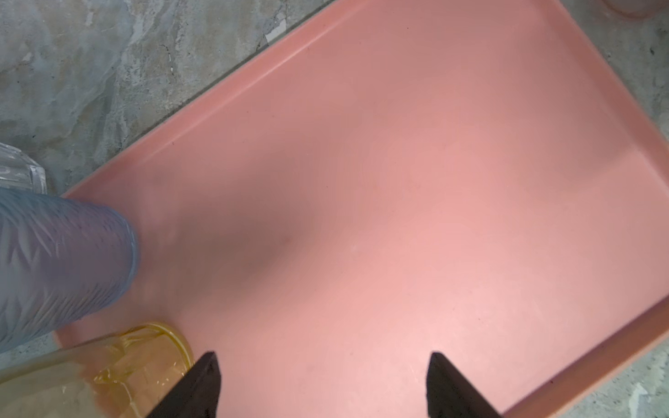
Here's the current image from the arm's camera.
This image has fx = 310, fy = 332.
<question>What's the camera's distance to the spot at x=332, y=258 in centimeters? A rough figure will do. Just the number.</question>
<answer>20</answer>
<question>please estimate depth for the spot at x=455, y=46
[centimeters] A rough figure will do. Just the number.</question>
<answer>21</answer>
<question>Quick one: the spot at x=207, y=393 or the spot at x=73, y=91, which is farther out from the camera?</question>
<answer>spot at x=73, y=91</answer>
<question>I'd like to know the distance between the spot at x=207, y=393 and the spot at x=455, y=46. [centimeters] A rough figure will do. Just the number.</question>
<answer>22</answer>
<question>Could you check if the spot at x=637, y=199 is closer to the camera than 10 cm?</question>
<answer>Nope</answer>
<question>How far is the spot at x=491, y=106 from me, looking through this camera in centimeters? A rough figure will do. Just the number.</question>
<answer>20</answer>
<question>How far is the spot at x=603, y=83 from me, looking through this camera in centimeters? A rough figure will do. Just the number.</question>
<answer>20</answer>
